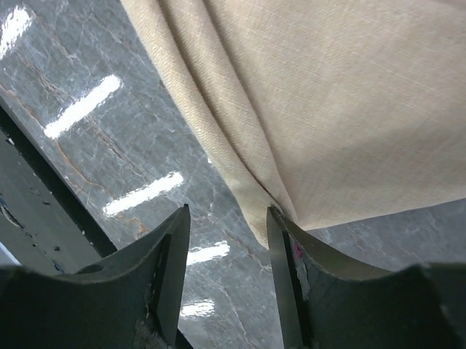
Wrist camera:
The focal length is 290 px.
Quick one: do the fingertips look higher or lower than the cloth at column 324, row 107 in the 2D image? lower
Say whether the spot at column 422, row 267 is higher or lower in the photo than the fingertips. lower
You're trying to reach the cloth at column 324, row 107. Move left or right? right
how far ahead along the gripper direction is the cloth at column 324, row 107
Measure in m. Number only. 0.029
